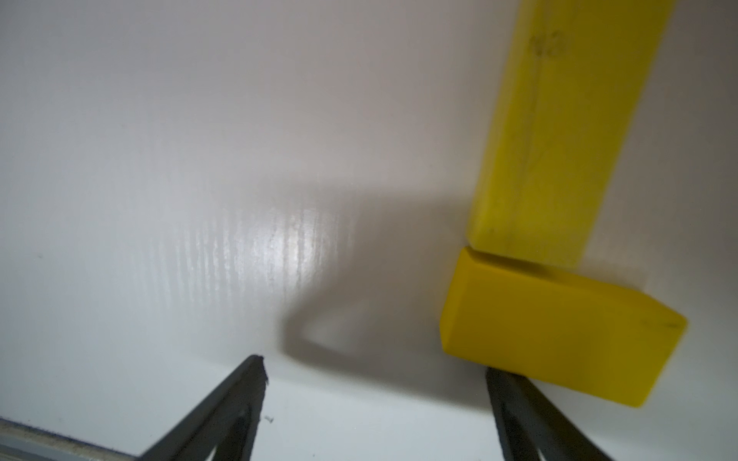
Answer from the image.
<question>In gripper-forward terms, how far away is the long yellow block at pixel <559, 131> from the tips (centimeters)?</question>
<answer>Looks like 1.0 centimeters.</answer>
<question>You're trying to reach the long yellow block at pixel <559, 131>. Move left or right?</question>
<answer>That's right.</answer>
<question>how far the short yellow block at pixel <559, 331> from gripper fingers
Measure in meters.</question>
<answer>I'd put it at 0.062 meters.</answer>
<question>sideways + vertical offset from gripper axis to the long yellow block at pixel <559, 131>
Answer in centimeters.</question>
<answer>The gripper should go 4.9 centimeters right and 7.9 centimeters up.</answer>
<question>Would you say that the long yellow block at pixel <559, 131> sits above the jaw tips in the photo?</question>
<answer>Yes.</answer>
